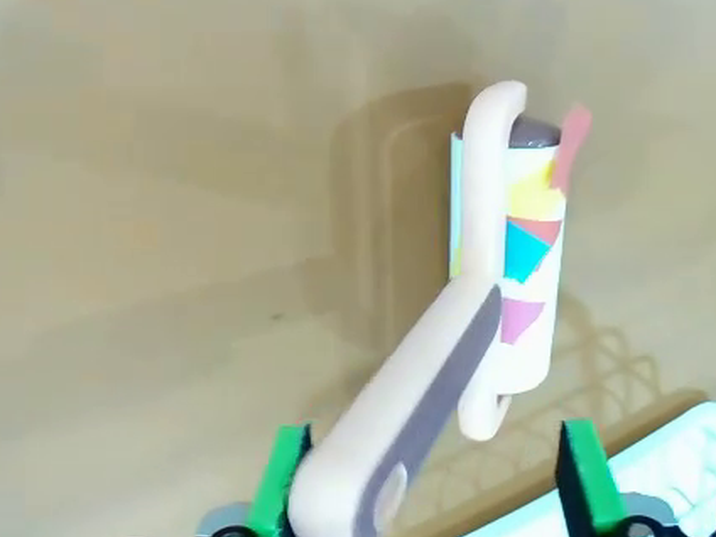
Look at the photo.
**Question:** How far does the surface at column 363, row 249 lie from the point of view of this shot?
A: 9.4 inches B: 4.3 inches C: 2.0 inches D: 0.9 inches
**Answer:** A

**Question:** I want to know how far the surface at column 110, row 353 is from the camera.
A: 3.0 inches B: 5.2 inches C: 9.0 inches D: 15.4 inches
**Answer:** C

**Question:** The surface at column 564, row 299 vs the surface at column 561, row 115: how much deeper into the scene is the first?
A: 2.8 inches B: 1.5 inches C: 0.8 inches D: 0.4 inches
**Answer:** B

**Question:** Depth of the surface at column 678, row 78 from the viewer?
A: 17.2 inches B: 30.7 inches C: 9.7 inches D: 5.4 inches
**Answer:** C

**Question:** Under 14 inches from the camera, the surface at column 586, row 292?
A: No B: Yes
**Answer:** B

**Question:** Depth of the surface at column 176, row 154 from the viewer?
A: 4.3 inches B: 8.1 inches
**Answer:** B

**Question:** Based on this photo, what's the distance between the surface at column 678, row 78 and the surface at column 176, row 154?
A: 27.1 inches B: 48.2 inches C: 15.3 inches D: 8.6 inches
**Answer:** D

